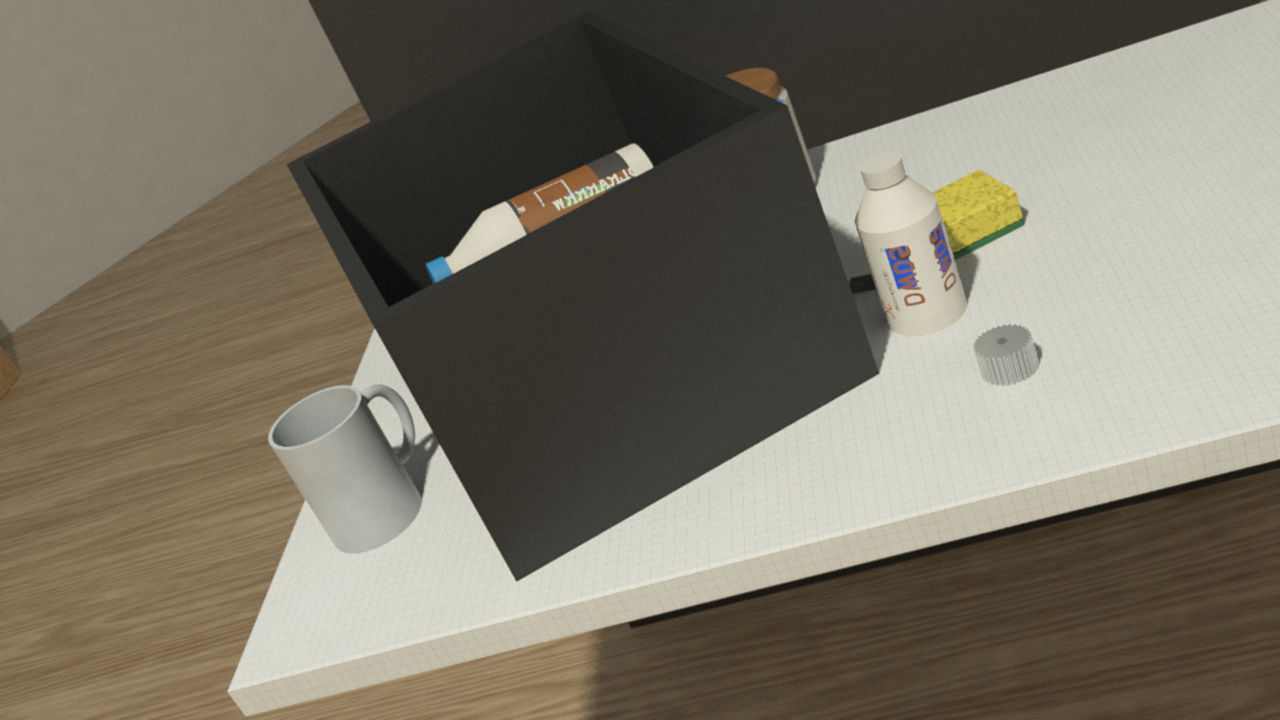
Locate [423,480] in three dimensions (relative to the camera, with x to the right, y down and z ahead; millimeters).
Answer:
(-175, 97, 1109)

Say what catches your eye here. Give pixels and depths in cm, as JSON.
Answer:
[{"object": "mug", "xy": [349, 465], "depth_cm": 101.8}, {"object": "gear", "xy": [1006, 355], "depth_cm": 91.8}]

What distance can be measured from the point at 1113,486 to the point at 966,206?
0.31 metres

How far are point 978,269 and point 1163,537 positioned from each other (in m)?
0.84

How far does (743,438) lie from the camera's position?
0.98 metres

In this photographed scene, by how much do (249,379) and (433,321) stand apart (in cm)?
243.6

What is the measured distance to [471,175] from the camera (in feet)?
4.06

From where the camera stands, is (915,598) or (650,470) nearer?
(650,470)

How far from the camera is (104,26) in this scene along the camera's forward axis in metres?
4.13

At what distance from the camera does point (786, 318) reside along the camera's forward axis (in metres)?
0.95

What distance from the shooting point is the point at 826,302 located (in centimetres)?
95.8

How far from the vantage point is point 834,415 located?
3.202ft

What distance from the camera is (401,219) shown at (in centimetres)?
122.9

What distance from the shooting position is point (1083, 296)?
983 millimetres

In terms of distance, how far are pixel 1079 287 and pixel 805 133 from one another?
1.981 ft

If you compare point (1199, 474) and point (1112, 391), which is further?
point (1112, 391)

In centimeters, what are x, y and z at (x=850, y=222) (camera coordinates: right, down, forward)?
(18.4, -12.0, 120.2)

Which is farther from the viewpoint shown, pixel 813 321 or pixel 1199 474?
pixel 813 321
